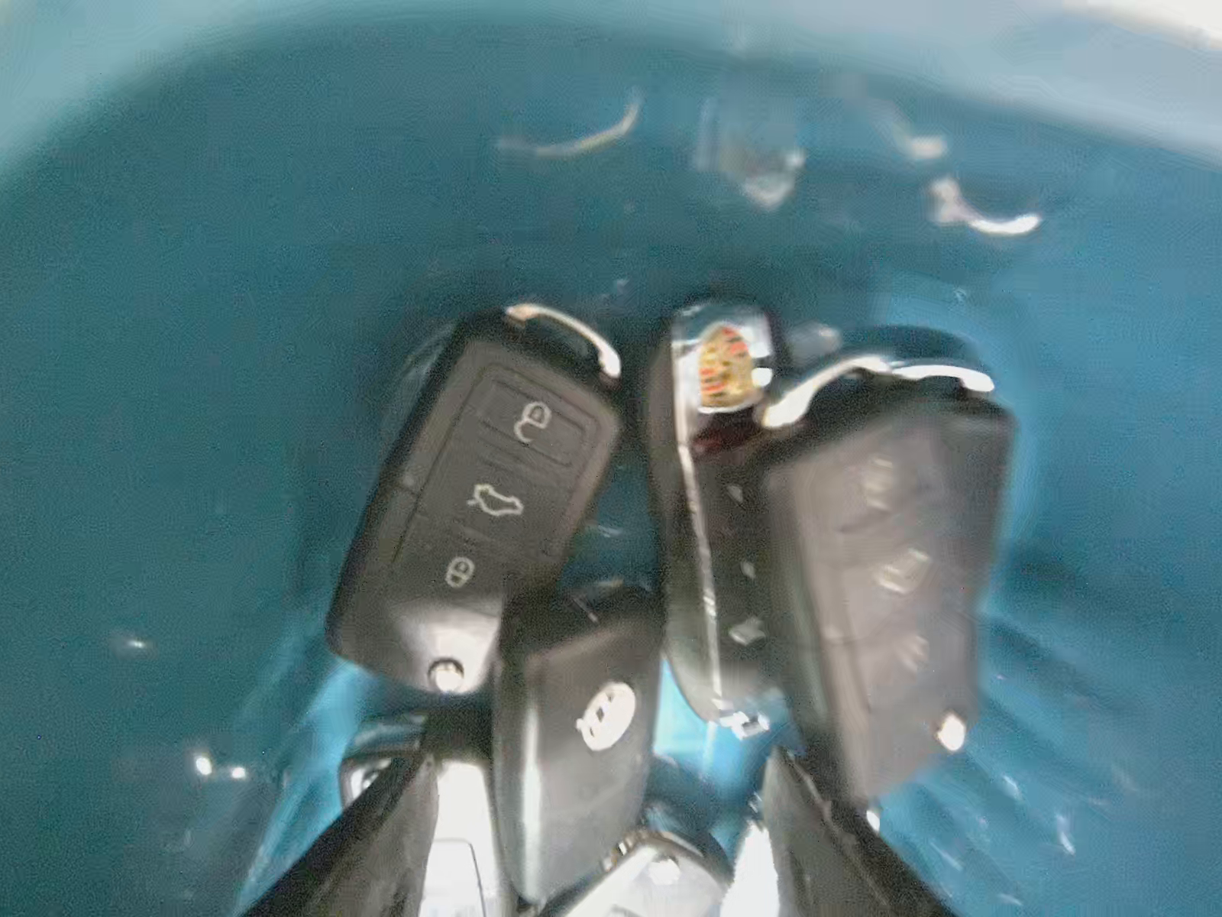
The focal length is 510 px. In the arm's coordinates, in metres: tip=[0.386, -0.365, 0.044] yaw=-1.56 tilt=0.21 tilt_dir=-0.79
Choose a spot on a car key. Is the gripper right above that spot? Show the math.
Car key: pixel (712, 371)
Where the gripper would land: (604, 771)
Error right in the image ~ 0.017 m
Error up in the image ~ 0.068 m
Image right, in the arm's axes = (cos(yaw), sin(yaw)) = (cos(-1.56), sin(-1.56)) = (0.011, -1.000)
Image up, in the arm's axes = (-sin(yaw), cos(yaw)) = (1.000, 0.011)
Move = error right * image right + error up * image up = 0.017 * (0.011, -1.000) + 0.068 * (1.000, 0.011) = (0.068, -0.016) m
Target = tip + move = (0.386, -0.365) + (0.068, -0.016) = (0.454, -0.381) m
Distance to move = sqrt(0.068**2 + (-0.016)**2) = 0.070 m
Lined up (within 0.02 m)? 0.070 >= 0.02, so no
